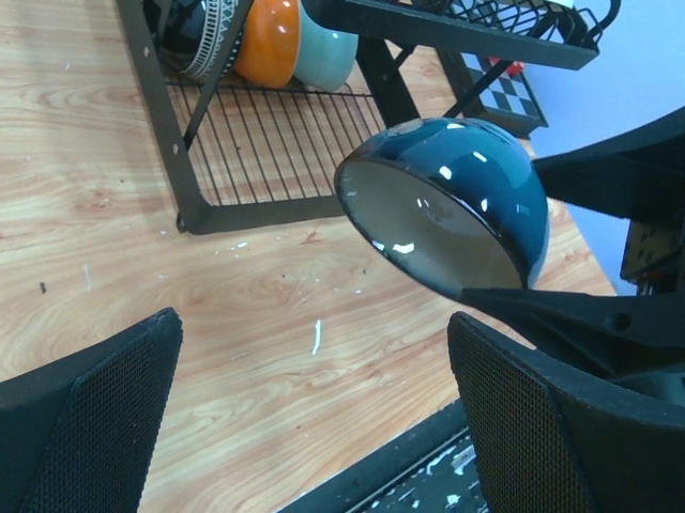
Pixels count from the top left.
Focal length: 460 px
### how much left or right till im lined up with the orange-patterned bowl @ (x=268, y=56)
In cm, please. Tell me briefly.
My estimate is 4.9 cm left.

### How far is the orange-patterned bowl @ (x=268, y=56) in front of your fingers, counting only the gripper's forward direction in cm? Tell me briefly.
33.4 cm more.

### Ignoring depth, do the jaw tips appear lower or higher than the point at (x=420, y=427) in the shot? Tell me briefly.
In the shot, the jaw tips appear higher than the point at (x=420, y=427).

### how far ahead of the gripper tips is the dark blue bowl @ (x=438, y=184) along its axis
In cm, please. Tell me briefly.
Roughly 7.6 cm ahead of the tips.

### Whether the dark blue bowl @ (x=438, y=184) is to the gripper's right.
Yes

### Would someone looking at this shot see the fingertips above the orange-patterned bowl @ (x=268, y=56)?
No.

